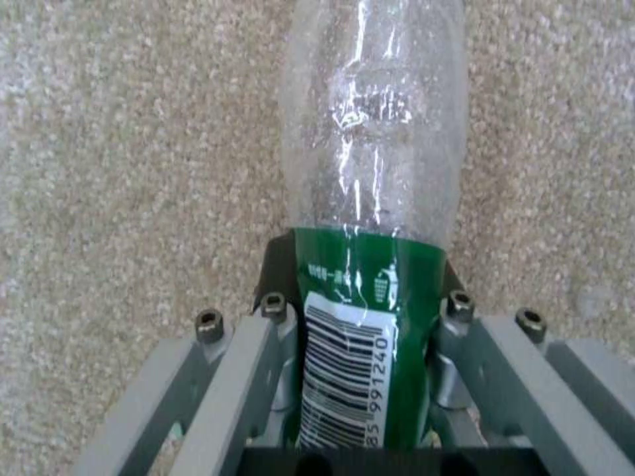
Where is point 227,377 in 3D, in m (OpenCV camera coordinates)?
(-0.019, 0.022, 0.067)

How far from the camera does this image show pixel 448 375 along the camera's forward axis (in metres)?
0.09

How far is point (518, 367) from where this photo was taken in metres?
0.07

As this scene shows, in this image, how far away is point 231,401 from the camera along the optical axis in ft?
0.20

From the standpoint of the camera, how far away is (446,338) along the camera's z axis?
90 mm

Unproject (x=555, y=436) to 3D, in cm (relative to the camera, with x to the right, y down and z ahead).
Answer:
(4.0, 2.5, 5.5)

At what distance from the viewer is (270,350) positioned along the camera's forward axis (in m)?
0.08

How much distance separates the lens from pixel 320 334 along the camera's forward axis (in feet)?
0.30

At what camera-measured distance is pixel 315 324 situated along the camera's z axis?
9.2 centimetres

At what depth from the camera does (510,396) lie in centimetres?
6.7

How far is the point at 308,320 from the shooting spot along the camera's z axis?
0.307 ft
